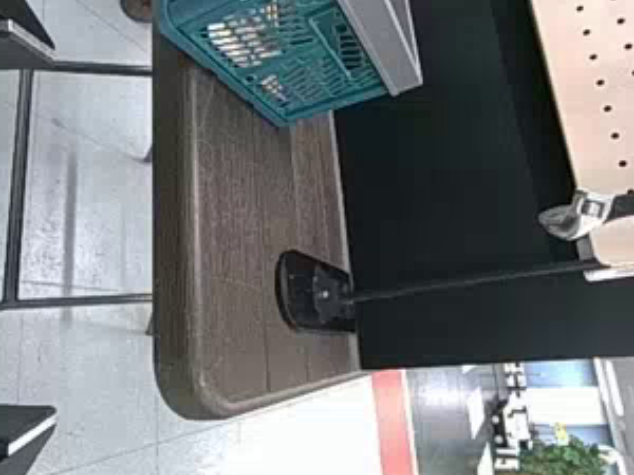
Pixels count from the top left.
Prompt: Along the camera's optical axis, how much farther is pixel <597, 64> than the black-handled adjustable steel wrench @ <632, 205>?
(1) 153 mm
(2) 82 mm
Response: 2

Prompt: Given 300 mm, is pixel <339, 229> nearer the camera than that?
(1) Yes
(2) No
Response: 2

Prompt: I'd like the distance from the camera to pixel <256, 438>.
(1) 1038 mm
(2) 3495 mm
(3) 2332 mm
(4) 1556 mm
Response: 4

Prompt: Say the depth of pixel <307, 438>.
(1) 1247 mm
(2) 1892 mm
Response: 2

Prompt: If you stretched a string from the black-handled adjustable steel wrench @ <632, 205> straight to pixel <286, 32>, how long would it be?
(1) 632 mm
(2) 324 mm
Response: 2

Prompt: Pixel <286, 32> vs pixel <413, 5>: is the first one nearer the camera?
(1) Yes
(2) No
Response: 1

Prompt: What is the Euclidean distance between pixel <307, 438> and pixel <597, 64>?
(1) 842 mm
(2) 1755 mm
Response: 2

